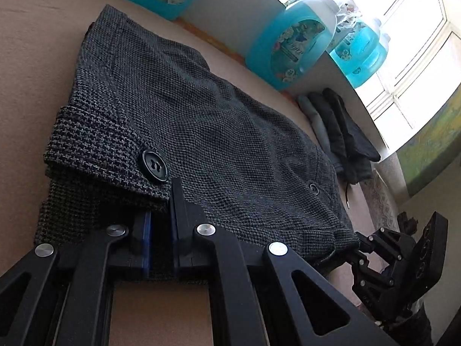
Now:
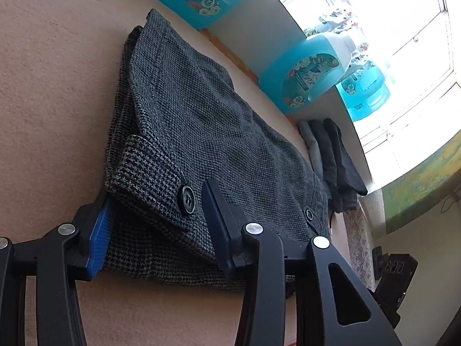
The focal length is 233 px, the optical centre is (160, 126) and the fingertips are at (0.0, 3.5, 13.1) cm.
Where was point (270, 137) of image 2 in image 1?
[258, 112]
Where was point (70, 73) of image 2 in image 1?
[24, 79]
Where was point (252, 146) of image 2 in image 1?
[232, 123]
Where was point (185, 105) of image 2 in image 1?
[148, 89]
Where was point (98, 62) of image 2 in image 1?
[53, 65]
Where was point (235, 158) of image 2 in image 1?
[213, 137]
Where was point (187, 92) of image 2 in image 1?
[149, 77]
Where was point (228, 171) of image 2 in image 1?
[204, 152]
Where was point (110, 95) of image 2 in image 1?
[65, 94]
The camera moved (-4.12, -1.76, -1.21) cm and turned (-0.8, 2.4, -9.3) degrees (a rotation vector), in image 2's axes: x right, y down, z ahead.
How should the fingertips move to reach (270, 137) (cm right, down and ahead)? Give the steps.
Match in image 1: (258, 112)
Lens distortion: too large to triangulate
Estimated depth ≈ 31.0 cm
Right of the camera ≈ 16.0 cm
Down from the camera ≈ 1.7 cm
Offset = (right, down, depth) − fingertips = (16.0, 1.7, 31.0) − (0.0, 3.5, 13.1) = (16.0, -1.8, 17.9) cm
Is that point where the fingertips would close? no
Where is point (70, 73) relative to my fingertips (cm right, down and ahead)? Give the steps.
Match in image 1: (24, 79)
Lens distortion: too large to triangulate
Estimated depth ≈ 18.0 cm
Right of the camera ≈ -7.4 cm
Down from the camera ≈ -4.4 cm
Offset = (right, down, depth) − fingertips = (-7.4, -4.4, 18.0) − (0.0, 3.5, 13.1) = (-7.4, -7.9, 4.9) cm
Is that point where the fingertips would close? no
